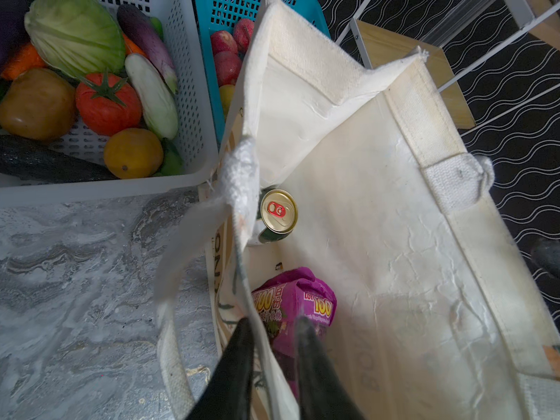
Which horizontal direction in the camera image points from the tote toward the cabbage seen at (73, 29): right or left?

left

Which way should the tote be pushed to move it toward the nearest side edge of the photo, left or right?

right

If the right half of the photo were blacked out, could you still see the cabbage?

yes

